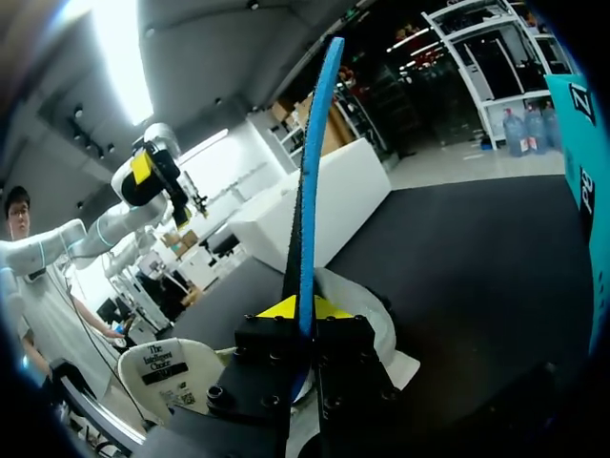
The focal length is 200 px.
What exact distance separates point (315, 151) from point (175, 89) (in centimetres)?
415.8

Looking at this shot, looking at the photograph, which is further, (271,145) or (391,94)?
(271,145)

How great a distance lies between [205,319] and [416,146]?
405.2 cm

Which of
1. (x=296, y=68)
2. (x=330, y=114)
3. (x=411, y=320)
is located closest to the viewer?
(x=411, y=320)

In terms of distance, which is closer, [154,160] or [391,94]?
[154,160]

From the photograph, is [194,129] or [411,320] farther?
[194,129]

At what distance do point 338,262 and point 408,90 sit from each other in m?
3.970

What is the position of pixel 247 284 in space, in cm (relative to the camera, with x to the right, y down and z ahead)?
(-14.9, 15.0, 47.8)

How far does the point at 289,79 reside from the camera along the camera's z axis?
351.5cm

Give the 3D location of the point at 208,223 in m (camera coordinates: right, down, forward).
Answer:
(-2.035, -0.025, 3.838)

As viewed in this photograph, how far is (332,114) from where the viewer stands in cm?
291.3

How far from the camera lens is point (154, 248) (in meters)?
3.349

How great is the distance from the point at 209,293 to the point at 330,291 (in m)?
0.601

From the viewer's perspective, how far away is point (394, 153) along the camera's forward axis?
122.04 inches

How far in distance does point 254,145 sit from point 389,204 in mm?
4829

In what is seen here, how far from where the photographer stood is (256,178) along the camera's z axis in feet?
14.967

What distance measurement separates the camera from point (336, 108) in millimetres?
2884

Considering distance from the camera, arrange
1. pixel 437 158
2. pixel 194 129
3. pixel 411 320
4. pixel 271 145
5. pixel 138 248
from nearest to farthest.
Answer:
pixel 411 320 → pixel 138 248 → pixel 437 158 → pixel 194 129 → pixel 271 145

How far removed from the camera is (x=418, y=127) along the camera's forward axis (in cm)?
315.3

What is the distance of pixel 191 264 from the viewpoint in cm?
314.3

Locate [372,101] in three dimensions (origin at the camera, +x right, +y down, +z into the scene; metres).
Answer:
(1.166, -2.193, 2.981)

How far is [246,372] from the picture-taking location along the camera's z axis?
5.7 cm

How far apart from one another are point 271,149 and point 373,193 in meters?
4.834
